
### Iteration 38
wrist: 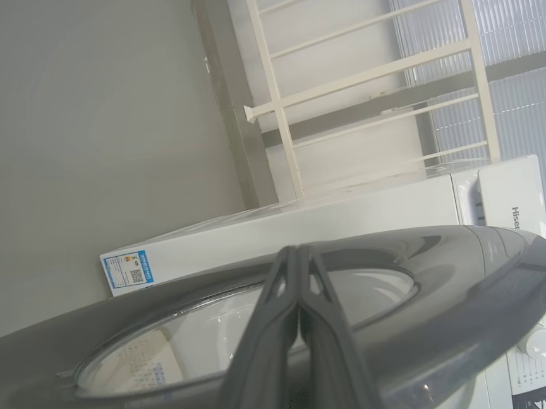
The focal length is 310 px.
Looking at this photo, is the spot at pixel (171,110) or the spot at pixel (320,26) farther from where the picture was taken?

The spot at pixel (320,26).

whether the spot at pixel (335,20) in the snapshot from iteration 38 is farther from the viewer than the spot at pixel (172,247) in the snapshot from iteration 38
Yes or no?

Yes.

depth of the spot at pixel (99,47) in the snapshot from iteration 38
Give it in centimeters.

70.8 centimeters.


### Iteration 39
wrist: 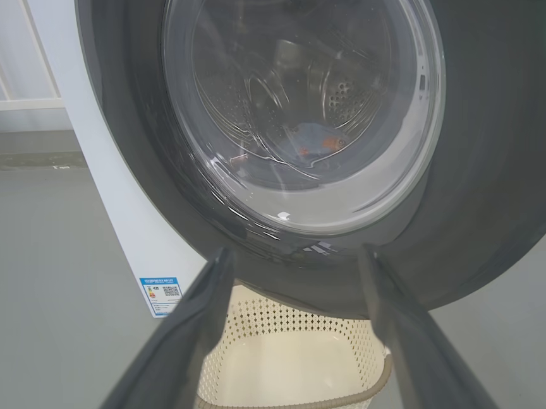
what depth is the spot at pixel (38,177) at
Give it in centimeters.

107.2 centimeters.


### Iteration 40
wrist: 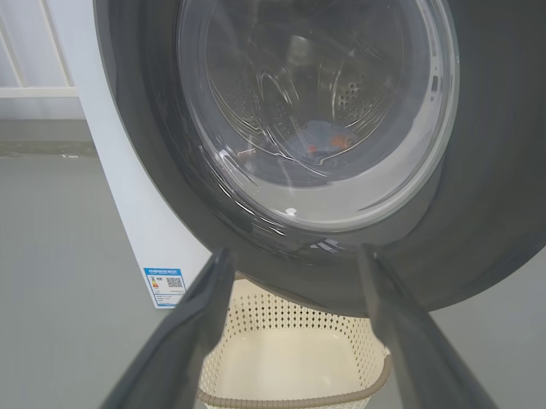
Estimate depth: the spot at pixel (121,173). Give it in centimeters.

45.3 centimeters.

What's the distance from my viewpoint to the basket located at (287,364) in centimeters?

54.2 centimeters.

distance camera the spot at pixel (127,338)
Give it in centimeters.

59.5 centimeters.

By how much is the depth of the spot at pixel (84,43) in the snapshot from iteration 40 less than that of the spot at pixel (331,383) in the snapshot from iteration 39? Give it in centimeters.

15.4 centimeters.


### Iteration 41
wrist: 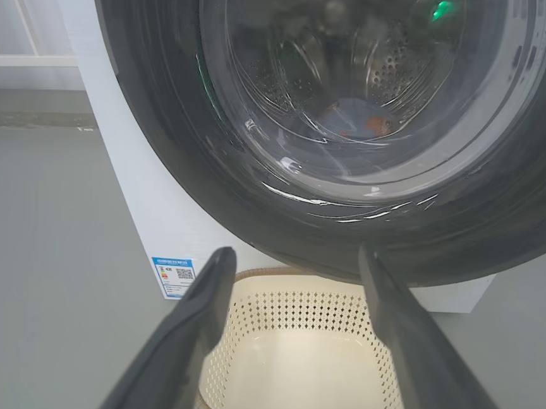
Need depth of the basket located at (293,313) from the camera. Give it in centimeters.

52.1 centimeters.

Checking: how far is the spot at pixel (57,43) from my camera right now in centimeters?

101.0 centimeters.

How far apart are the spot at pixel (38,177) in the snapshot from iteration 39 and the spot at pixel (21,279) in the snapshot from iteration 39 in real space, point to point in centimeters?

48.8 centimeters.

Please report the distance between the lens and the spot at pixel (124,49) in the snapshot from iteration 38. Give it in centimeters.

76.8 centimeters.


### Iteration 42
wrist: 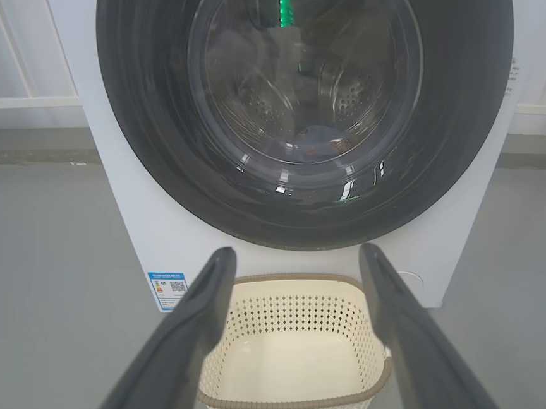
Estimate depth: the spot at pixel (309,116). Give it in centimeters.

43.4 centimeters.

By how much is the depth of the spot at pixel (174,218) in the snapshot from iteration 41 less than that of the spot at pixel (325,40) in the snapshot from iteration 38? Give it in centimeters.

59.4 centimeters.

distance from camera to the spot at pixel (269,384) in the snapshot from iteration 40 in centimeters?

51.5 centimeters.

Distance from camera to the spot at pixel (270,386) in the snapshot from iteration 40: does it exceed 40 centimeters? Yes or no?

Yes.

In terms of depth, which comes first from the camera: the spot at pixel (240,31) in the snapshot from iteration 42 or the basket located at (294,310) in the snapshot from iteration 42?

The spot at pixel (240,31) in the snapshot from iteration 42.

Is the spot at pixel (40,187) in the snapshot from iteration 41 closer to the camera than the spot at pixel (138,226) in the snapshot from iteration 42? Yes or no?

No.

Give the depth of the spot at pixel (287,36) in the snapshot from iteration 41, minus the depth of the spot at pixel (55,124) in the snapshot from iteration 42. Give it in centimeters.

-88.9 centimeters.

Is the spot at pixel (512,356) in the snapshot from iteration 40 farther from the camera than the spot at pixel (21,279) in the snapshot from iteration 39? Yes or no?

No.

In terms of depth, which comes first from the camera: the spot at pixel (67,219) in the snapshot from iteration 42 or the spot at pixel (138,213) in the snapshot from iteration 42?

The spot at pixel (138,213) in the snapshot from iteration 42.

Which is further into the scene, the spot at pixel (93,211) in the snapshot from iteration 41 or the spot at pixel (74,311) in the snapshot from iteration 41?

The spot at pixel (93,211) in the snapshot from iteration 41.

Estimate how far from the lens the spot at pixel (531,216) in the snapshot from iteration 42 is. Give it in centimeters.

87.8 centimeters.

